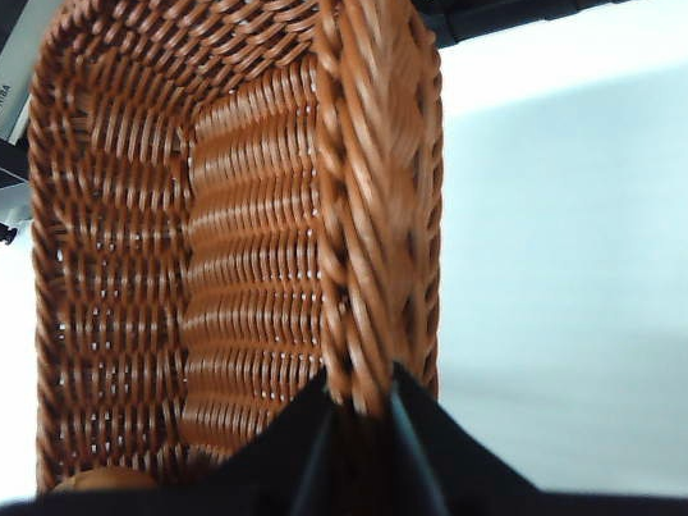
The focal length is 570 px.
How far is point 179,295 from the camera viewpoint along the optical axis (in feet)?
0.854

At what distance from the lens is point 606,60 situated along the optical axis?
1.235 ft

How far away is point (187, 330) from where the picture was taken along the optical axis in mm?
255

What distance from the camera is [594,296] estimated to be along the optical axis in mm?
318

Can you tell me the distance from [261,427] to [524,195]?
0.795ft

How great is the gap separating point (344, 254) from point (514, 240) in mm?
271

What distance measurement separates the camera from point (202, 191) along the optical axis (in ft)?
0.849

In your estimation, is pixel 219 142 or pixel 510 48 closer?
pixel 219 142

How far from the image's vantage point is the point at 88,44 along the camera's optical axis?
0.234 m

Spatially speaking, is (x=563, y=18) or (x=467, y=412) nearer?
(x=467, y=412)

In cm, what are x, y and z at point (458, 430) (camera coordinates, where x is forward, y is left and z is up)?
(9.7, -1.9, -2.9)

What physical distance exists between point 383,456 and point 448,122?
0.369 meters

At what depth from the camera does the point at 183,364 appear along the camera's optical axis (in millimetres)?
255

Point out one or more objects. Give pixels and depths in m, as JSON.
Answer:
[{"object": "brown wicker basket", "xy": [248, 219], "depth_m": 0.231}]

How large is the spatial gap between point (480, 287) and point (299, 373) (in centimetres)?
19.4

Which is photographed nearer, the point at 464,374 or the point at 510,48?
the point at 464,374

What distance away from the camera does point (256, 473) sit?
0.274 feet

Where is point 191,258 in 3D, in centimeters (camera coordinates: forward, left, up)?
(26.3, 6.9, 0.0)
